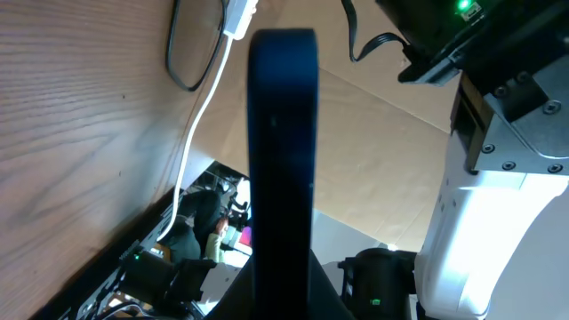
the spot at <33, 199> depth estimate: 21.4 cm
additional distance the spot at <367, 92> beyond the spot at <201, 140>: 20.1 cm
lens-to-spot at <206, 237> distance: 204.2 cm
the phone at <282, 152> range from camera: 4.9 cm
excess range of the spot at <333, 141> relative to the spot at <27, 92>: 72.1 cm
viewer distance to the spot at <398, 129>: 84.5 cm
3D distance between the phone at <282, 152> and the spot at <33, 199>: 25.2 cm
